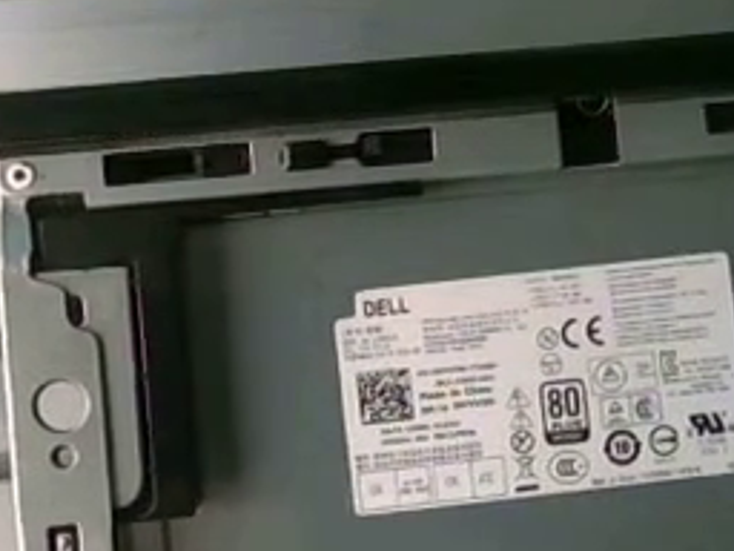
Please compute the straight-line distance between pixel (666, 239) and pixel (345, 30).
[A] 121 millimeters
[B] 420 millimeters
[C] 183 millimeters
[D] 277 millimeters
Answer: C
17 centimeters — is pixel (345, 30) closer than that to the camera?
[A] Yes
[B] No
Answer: B
